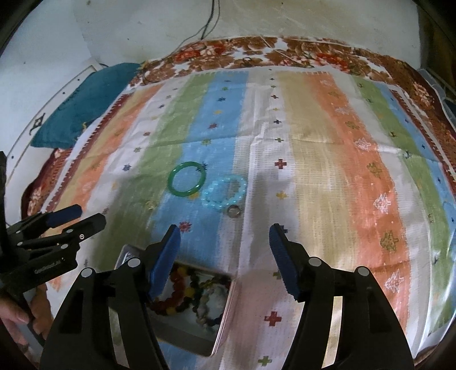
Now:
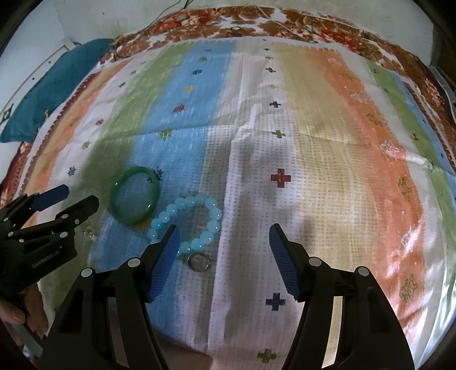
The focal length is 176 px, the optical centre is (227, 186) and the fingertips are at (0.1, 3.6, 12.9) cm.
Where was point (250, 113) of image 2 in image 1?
[261, 128]
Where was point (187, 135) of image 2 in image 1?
[221, 142]
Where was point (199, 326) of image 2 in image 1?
[232, 255]
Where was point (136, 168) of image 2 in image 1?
[187, 163]
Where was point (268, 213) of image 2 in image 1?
[274, 183]
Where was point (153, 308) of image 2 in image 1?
[200, 245]
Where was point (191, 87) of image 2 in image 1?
[219, 110]
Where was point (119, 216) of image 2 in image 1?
[175, 192]
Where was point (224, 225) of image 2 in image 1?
[248, 190]
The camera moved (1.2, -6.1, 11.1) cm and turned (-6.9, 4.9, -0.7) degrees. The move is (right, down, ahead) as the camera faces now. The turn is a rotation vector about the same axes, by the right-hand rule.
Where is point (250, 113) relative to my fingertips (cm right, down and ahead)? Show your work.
Match in image 1: (261, 128)
Lens distortion: small
Without the rotation = (261, 128) rotated by (6.9, -4.9, 0.7) degrees = (248, 105)
Disparity in y = 105 - 113 = -8 px, too small to triangulate
Depth by eye ≈ 21.3 cm
Right of the camera ≈ 3.0 cm
Down from the camera ≈ -9.4 cm
From the fingertips = (right, down, depth) - fingertips = (3.0, -9.4, 21.3) - (0.1, 3.6, 12.9) = (2.9, -13.0, 8.4) cm
Between the fingers? no
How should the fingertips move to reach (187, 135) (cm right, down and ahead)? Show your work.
Match in image 1: (221, 142)
Lens distortion: too large to triangulate
Depth by eye ≈ 21.0 cm
Right of the camera ≈ -5.1 cm
Down from the camera ≈ -6.4 cm
From the fingertips = (right, down, depth) - fingertips = (-5.1, -6.4, 21.0) - (0.1, 3.6, 12.9) = (-5.2, -10.0, 8.1) cm
Between the fingers? no
